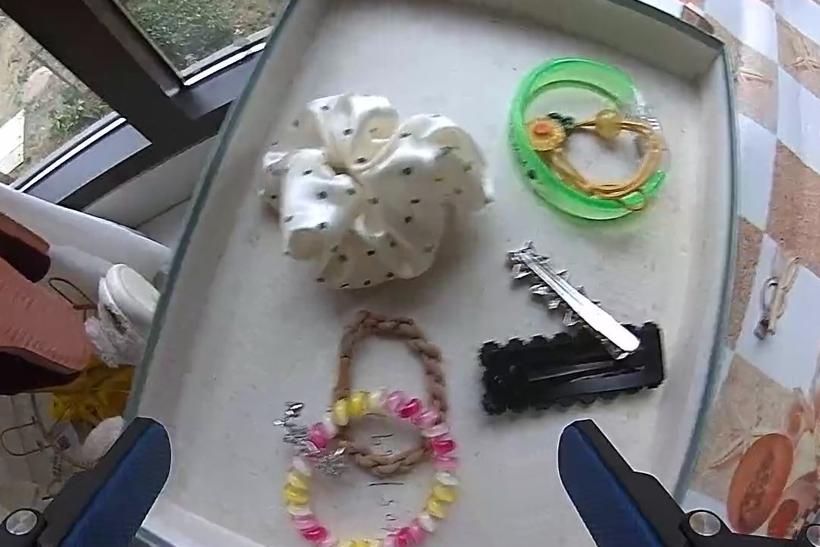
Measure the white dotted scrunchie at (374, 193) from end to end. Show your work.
Physical size: about 7.2 cm
Edge pixels: (304, 261), (432, 115)
Size in the image = sqrt((432 - 304)^2 + (261 - 115)^2) = 194 px
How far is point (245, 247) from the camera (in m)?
0.201
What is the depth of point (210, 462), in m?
0.187
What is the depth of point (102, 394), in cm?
67.5
